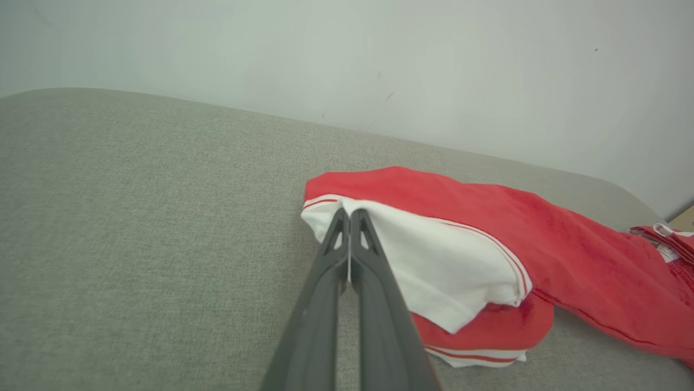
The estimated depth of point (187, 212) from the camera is 7.6 inches.
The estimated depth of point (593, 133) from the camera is 24.2 inches.
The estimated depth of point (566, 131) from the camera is 23.8 inches.
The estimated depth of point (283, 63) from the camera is 18.0 inches.
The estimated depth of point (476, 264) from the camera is 5.4 inches.
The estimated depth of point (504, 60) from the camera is 19.2 inches.
